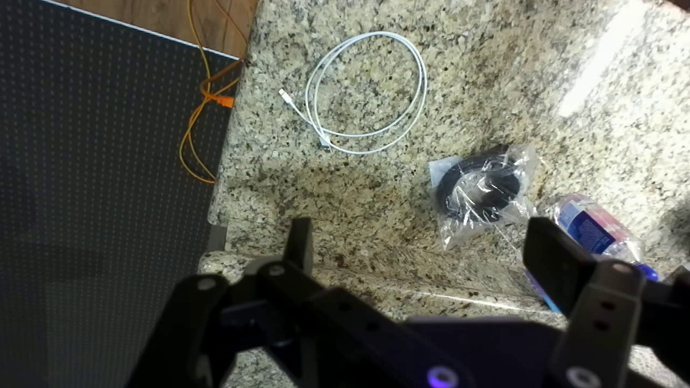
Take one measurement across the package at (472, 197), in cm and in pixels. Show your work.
Real size ≈ 14.6 cm
Opposite edges: (436, 205), (529, 185)
Size in pixels = √((529 - 436)² + (205 - 185)²) = 95 px
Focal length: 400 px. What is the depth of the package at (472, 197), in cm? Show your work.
Distance from the camera = focal length · real size / size in pixels = 400 · 14.6 / 95 = 61.5 cm
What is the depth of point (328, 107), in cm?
52.3
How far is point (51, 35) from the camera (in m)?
1.151
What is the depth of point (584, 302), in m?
0.094
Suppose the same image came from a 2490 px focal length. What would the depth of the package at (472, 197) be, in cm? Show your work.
Distance from the camera = focal length · real size / size in pixels = 2490 · 14.6 / 95 = 382.7 cm
